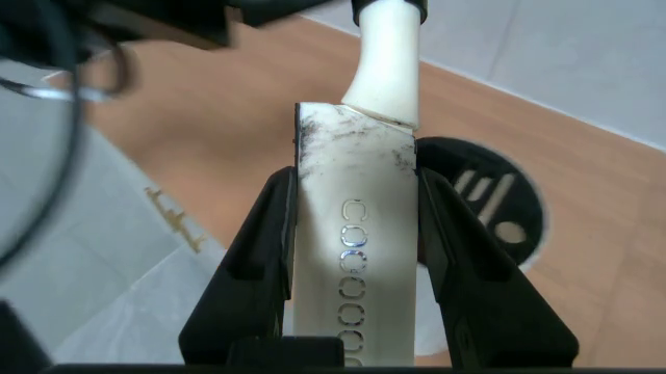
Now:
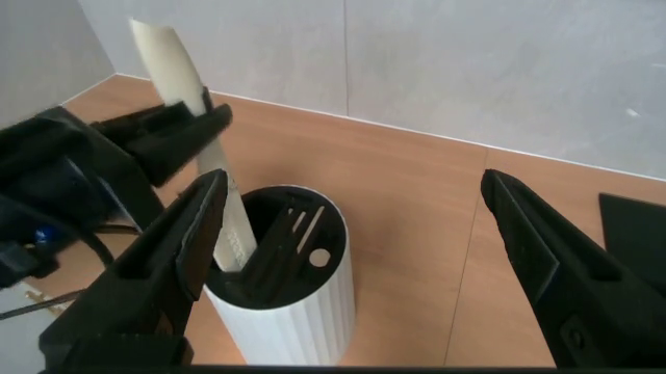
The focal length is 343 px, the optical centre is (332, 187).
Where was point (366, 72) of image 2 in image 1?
[534, 32]
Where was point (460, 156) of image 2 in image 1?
[621, 154]
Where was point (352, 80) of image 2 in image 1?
[510, 39]
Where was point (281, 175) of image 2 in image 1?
hidden
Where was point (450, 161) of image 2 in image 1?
[606, 158]
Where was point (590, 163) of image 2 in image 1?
out of view
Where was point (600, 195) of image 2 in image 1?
out of view
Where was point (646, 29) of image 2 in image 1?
out of view
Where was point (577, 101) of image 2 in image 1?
out of view
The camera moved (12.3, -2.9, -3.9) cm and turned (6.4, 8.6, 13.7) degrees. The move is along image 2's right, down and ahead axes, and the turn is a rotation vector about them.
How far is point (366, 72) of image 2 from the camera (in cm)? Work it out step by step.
In image 1: (534, 32)
Lens distortion: small
With the camera's turn undone = (534, 32) rotated by (-6.4, -8.6, -13.7) degrees = (430, 51)
Disparity in x = 430 - 366 = 64 px
Pixels from centre = 430 - 332 = 98 px
Depth = (focal length * move right - pixels from centre * move ahead) / disparity = (343 * 12.3 - 98 * (-3.9)) / 64 = (4218.9 - (-382.2)) / 64 = 4601.1 / 64 = 71.9 cm
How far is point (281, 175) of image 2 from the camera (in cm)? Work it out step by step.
In image 1: hidden, so can't triangulate
Depth ~ 70.3 cm
